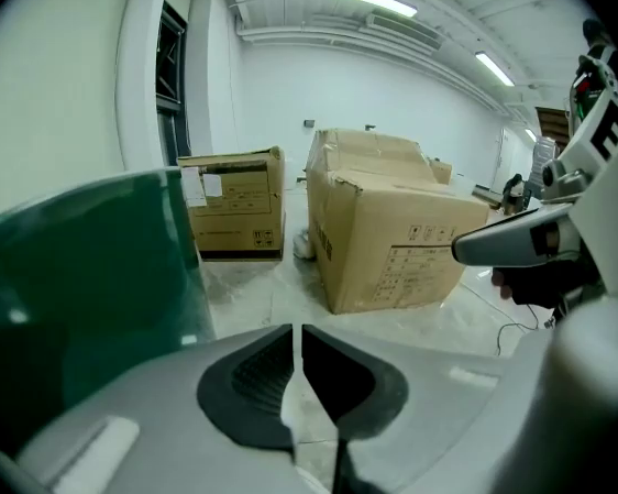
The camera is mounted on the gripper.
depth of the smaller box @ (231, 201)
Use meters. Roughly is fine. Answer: 0.7 meters
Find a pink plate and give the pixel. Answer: I don't see a pink plate.
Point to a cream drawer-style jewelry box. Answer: No cream drawer-style jewelry box in view, so I can't say.
